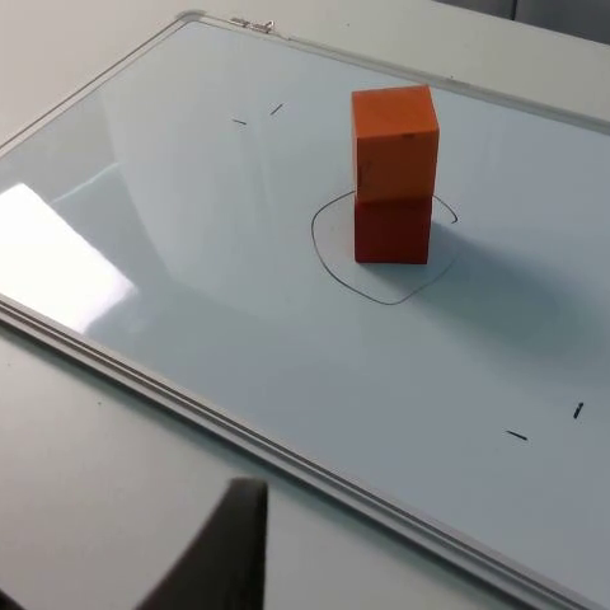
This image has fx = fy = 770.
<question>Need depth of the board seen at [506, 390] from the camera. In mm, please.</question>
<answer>458 millimeters</answer>
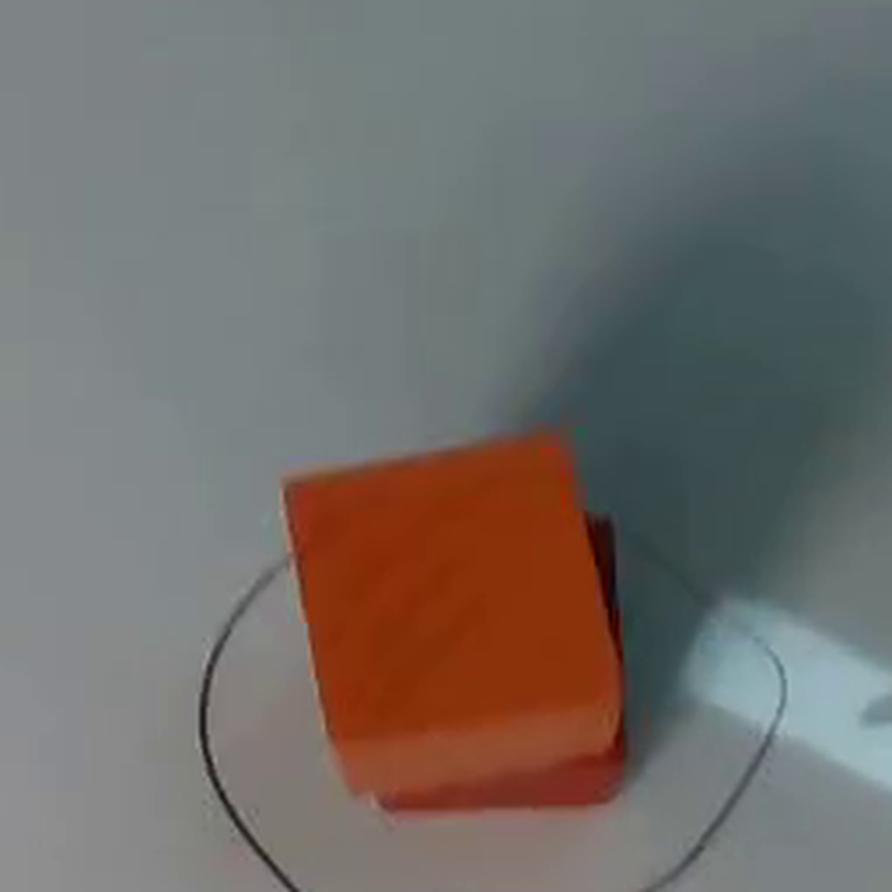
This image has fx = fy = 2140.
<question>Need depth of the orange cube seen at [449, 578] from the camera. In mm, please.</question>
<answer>355 millimeters</answer>
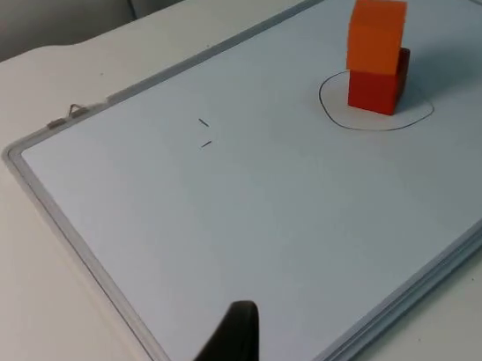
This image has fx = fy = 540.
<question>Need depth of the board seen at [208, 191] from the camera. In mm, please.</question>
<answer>513 millimeters</answer>
